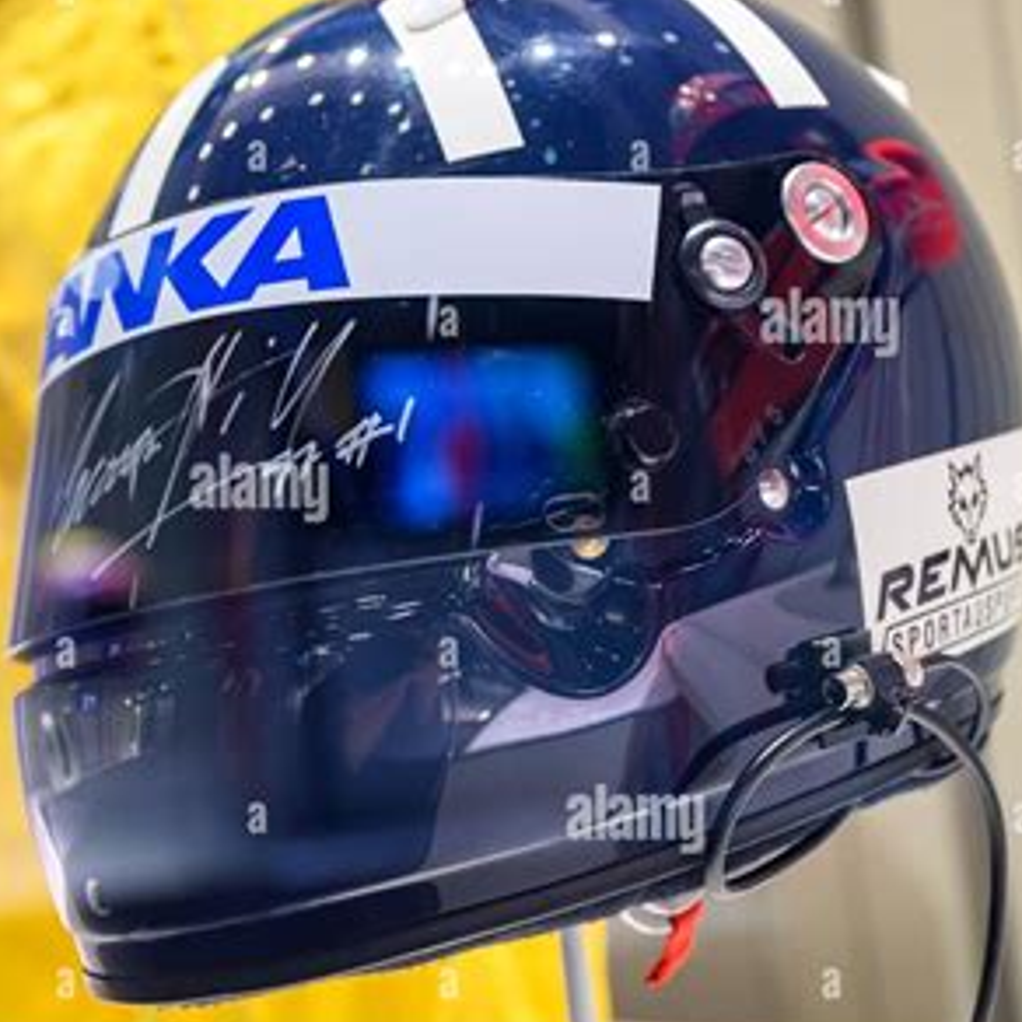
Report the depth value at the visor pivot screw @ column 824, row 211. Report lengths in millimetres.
926 mm
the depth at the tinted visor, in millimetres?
906 mm
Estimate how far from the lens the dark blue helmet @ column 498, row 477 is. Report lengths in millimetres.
901 mm
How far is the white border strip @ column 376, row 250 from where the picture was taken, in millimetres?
911 mm
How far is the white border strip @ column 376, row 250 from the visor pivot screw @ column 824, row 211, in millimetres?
129 mm
